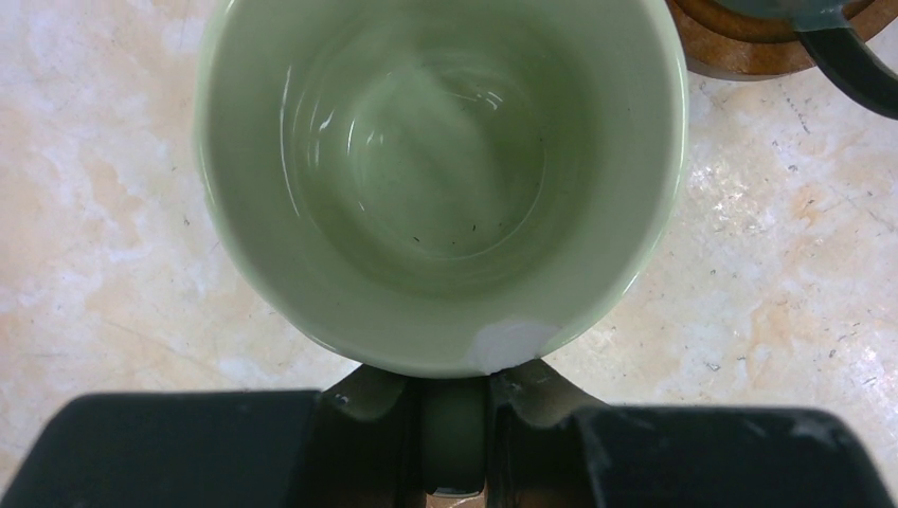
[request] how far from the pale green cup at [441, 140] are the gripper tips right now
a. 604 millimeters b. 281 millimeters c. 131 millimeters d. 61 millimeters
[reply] d
